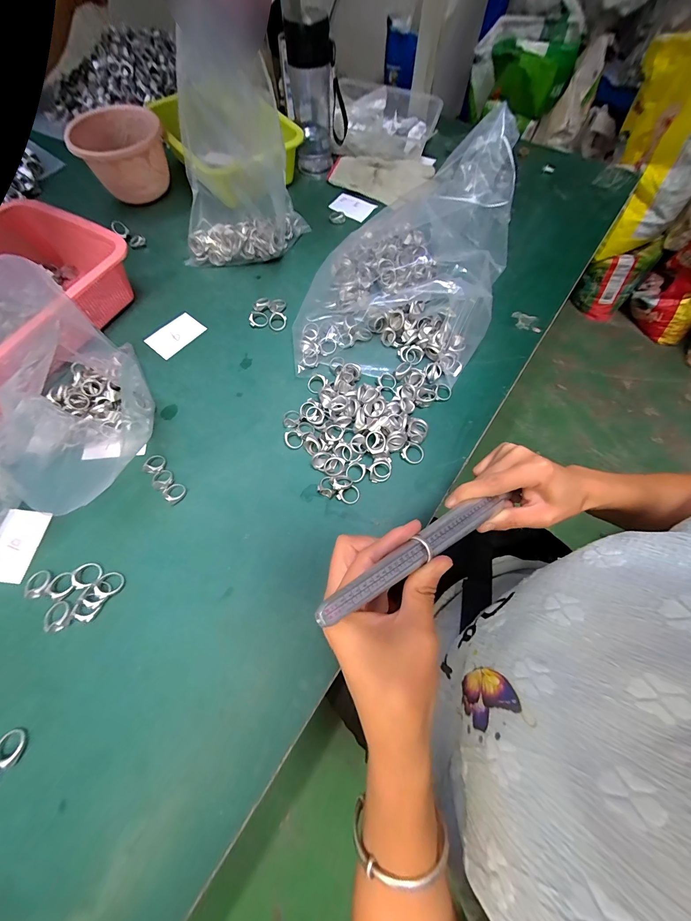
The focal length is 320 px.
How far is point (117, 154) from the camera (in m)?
0.545
